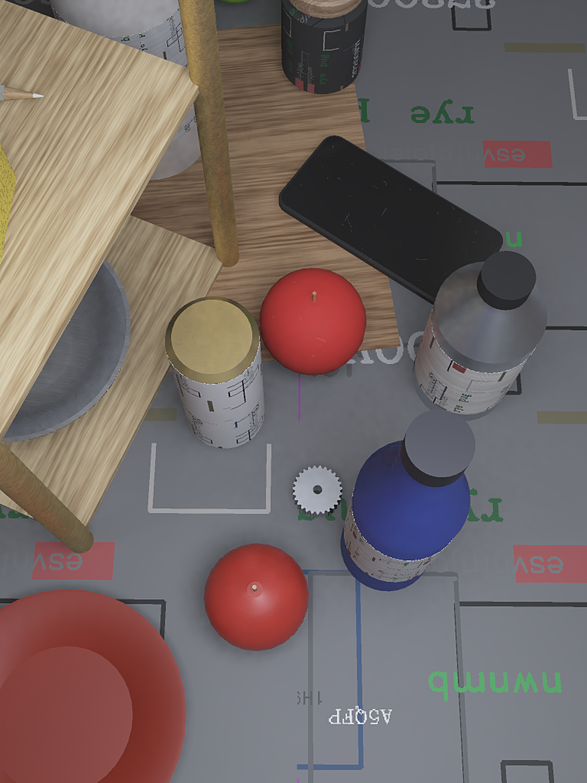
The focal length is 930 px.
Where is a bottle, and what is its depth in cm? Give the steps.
Pixel: (409, 502)
Edge pixels: (365, 461), (453, 537)
Apparent size = √((453 - 365)² + (537 - 461)²) = 116 px
Actual size ≈ 5.9 cm
Distance = focal length × actual size / apparent size = 930 × 5.9 / 116 = 47.3 cm
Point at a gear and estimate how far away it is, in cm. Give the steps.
Pixel: (319, 483)
Edge pixels: (317, 468), (317, 518)
Apparent size = 518 - 468 = 50 px
Actual size ≈ 3.3 cm
Distance = focal length × actual size / apparent size = 930 × 3.3 / 50 = 61.4 cm
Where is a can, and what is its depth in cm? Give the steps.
Pixel: (218, 370)
Edge pixels: (173, 375), (261, 369)
Apparent size = √((261 - 173)² + (375 - 369)²) = 88 px
Actual size ≈ 5.2 cm
Distance = focal length × actual size / apparent size = 930 × 5.2 / 88 = 55.0 cm
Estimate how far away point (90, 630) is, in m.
0.585
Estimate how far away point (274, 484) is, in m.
0.628
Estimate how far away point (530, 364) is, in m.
0.659
